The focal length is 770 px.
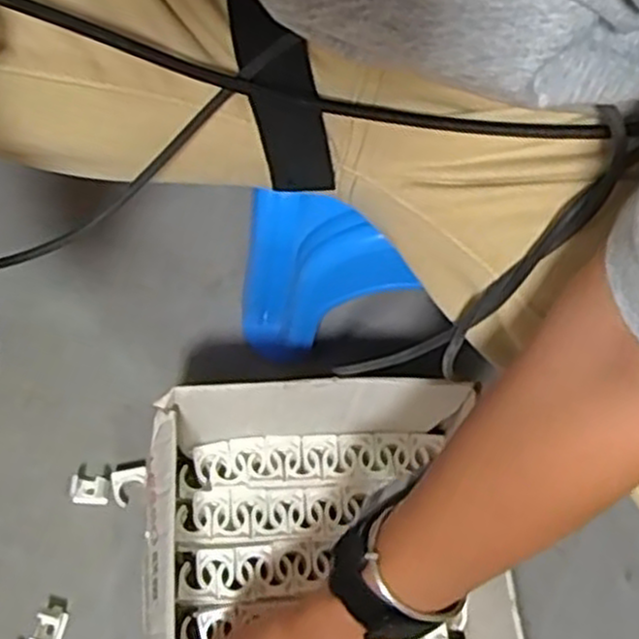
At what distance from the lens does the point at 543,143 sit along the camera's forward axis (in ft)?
1.07

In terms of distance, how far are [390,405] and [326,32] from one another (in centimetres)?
30.6

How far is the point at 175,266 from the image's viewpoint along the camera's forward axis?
64.5 centimetres

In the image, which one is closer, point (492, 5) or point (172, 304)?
point (492, 5)

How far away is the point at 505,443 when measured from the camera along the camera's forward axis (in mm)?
296

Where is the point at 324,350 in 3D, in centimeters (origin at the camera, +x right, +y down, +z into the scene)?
(0.4, 2.6, 63.2)

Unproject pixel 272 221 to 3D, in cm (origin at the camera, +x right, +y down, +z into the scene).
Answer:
(-3.1, -6.5, 50.5)

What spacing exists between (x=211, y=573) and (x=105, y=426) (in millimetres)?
147

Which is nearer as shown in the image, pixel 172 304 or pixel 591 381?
pixel 591 381

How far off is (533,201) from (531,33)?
99 millimetres

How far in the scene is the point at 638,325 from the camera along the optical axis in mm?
247

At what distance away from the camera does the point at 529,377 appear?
291 millimetres

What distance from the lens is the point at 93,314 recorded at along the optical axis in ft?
2.06

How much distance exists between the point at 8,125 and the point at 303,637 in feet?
0.94

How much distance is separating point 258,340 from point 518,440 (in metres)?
0.35

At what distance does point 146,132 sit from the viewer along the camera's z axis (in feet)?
1.19

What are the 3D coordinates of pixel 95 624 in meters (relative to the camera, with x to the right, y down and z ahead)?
(-0.158, 0.215, 0.529)

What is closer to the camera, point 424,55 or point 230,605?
point 424,55

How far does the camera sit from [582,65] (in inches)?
10.93

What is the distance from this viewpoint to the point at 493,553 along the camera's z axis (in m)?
0.31

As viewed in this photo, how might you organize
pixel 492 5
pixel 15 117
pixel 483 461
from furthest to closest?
pixel 15 117
pixel 483 461
pixel 492 5

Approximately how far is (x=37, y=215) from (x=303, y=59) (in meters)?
0.40

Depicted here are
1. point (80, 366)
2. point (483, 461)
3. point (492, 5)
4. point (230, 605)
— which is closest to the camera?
point (492, 5)
